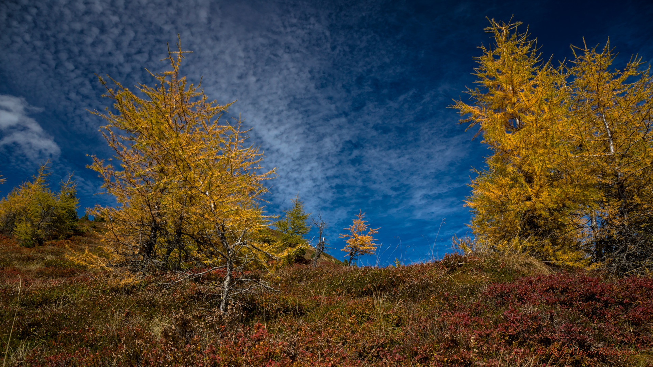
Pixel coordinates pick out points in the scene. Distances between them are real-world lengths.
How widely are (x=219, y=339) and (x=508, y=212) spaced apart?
1022cm

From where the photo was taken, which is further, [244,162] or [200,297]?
[244,162]

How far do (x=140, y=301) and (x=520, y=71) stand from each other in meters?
14.5

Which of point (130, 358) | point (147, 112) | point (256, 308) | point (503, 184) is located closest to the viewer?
point (130, 358)

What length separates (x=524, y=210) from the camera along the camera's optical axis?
9.09m

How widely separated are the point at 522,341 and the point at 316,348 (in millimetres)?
2323

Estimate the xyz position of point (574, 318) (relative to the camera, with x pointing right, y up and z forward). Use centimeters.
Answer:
(328, -179, 350)

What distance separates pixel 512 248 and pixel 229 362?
9.33 metres

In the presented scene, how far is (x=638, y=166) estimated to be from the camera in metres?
7.70

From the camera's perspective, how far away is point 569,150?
880 cm

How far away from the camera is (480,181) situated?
11.6m

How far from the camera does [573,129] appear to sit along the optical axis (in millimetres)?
7766

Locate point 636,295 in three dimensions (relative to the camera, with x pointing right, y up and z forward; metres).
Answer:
(4.53, -1.64, 3.86)

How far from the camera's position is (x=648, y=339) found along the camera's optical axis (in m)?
3.02

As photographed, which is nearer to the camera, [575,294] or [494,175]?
[575,294]

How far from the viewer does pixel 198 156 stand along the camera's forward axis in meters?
6.05

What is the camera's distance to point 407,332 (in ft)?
11.3

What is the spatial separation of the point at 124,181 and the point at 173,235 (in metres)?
1.91

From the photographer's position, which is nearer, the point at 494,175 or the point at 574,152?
the point at 574,152

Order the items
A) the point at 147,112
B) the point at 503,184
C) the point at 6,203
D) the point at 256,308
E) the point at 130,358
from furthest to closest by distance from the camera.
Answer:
1. the point at 6,203
2. the point at 503,184
3. the point at 147,112
4. the point at 256,308
5. the point at 130,358

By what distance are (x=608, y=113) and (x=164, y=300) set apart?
13517mm

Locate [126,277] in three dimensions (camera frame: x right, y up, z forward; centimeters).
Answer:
(-490, -231, 646)

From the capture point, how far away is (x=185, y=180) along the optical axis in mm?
5648
